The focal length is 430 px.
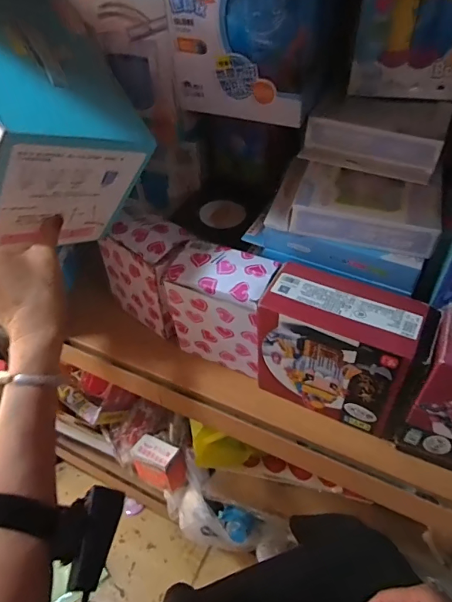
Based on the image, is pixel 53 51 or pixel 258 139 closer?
pixel 53 51

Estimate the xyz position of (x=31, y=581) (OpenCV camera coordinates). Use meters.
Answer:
(-0.132, 0.191, 0.294)

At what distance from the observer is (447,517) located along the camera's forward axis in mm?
413

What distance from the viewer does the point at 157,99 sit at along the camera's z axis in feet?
1.634

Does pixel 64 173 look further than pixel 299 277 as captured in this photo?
No

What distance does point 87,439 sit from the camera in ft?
2.769

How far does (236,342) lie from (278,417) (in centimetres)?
9.9

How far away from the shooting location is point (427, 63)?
17.60 inches

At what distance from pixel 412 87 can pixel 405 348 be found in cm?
29.3

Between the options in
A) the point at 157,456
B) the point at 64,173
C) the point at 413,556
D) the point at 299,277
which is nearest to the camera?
the point at 64,173

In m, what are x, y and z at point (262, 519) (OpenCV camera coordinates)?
(0.058, 0.349, 0.688)

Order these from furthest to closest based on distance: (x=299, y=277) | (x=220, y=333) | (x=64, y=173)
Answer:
(x=220, y=333) > (x=299, y=277) > (x=64, y=173)

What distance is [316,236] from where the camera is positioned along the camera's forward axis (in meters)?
0.422

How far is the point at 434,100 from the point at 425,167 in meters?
0.096

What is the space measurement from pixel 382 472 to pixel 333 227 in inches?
9.79

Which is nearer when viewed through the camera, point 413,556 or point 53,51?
point 53,51

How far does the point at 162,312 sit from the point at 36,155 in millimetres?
231

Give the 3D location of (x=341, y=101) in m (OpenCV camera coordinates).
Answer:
(0.128, -0.220, 0.475)

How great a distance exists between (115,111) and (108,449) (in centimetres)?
64.7

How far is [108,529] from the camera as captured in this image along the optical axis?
331 millimetres

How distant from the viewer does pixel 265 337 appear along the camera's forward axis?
1.411 feet

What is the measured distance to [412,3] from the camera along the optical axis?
0.417 m

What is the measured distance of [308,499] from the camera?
2.190 ft
